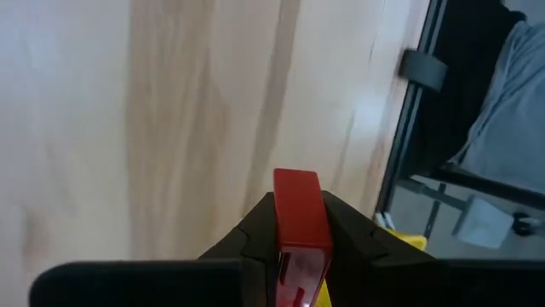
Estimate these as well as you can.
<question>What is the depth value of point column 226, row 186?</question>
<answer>approx. 21.5 centimetres</answer>
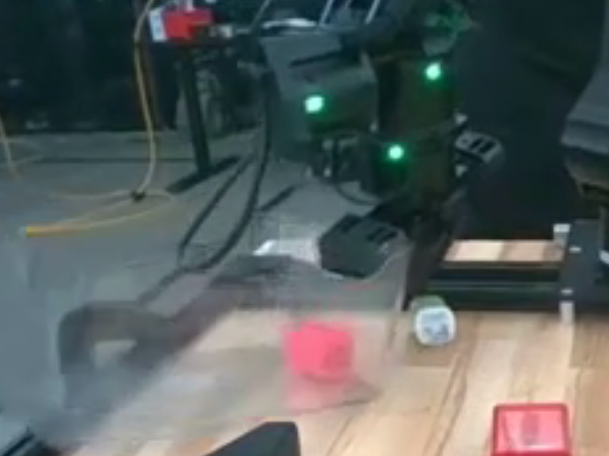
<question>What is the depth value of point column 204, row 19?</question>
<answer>approx. 497.5 centimetres</answer>
